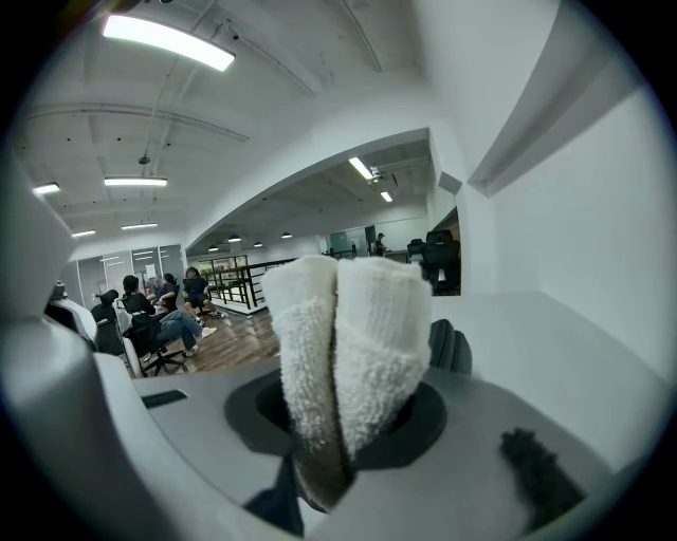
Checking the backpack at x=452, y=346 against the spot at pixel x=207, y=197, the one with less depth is the backpack at x=452, y=346.
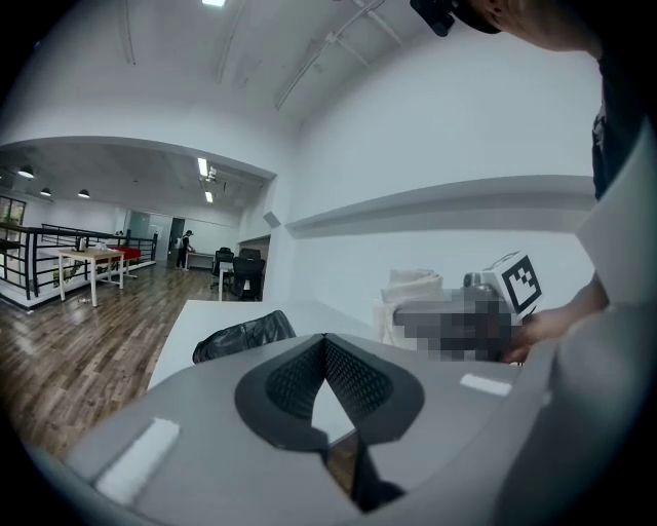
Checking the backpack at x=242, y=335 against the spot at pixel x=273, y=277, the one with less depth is the backpack at x=242, y=335.
